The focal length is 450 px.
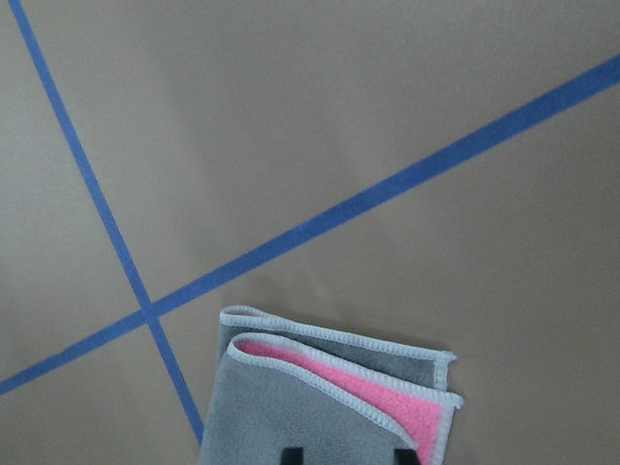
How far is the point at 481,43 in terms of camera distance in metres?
0.20

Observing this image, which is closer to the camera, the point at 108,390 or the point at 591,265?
the point at 591,265

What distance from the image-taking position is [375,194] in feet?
0.74

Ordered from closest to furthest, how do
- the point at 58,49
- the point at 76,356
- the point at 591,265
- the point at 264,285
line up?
1. the point at 591,265
2. the point at 264,285
3. the point at 58,49
4. the point at 76,356

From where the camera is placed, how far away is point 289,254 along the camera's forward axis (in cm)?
24.8

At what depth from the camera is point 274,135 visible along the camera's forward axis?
244 millimetres

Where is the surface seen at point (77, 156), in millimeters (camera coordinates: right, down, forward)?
(-159, -51, 304)

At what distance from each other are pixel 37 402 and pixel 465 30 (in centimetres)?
38.9

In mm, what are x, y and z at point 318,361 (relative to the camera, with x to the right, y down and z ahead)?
(4, 69, 235)

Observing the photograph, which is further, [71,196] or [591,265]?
[71,196]

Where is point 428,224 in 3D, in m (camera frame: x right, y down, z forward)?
(0.057, -0.003, 0.217)

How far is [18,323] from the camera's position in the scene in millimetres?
346

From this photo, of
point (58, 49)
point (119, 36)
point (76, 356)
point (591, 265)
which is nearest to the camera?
point (591, 265)

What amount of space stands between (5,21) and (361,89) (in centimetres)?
27.5

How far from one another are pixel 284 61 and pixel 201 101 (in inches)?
2.21

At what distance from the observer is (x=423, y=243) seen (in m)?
0.22

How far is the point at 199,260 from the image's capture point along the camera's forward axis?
27.2 centimetres

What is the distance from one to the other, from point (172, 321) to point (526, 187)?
21.7 cm

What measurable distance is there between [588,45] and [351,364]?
179 mm

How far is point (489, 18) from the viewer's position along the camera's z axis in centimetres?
19.7

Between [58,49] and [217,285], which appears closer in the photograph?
[217,285]

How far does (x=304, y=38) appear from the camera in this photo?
232 millimetres

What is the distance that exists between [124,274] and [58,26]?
0.17m
